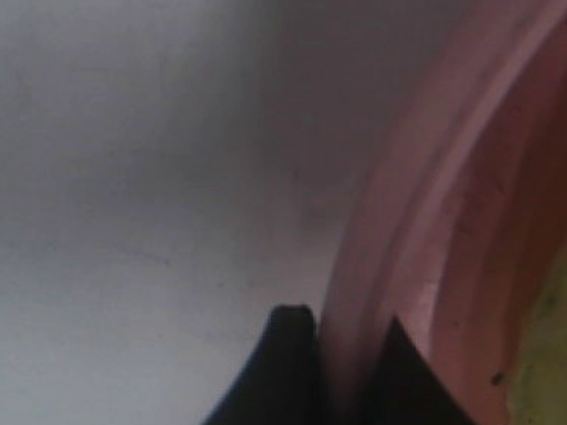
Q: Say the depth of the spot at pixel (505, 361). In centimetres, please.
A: About 12.6cm from the camera.
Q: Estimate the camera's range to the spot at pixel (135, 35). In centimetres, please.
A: Estimated at 13.2cm.
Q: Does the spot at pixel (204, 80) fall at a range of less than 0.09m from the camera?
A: nope
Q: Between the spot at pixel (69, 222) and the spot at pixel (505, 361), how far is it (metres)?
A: They're about 0.081m apart.
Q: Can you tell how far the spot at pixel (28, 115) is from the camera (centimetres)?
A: About 13.4cm.
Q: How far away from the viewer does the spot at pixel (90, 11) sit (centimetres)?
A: That's 12.9cm.
